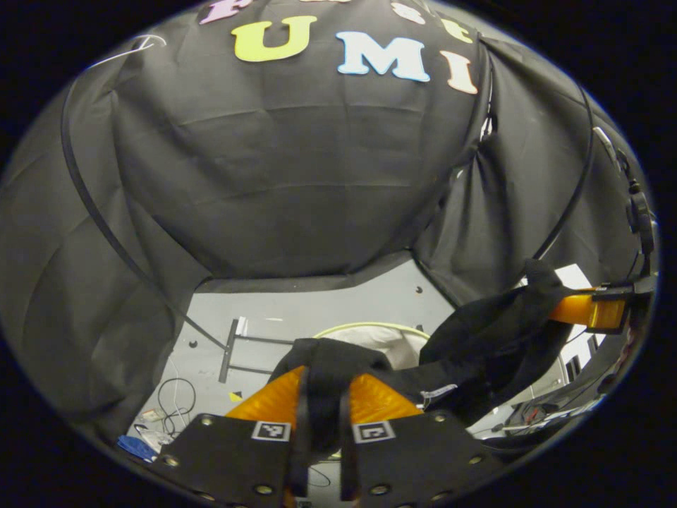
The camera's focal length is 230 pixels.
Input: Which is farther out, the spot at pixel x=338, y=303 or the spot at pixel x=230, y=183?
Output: Farther: the spot at pixel x=338, y=303
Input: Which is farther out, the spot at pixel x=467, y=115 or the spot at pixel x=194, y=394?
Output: Farther: the spot at pixel x=467, y=115
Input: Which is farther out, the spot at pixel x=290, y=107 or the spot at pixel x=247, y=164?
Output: Farther: the spot at pixel x=247, y=164
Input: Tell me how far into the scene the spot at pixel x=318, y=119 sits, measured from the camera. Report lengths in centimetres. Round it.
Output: Its depth is about 66 centimetres.
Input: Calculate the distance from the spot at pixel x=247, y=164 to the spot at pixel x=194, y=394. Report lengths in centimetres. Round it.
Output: About 105 centimetres apart.
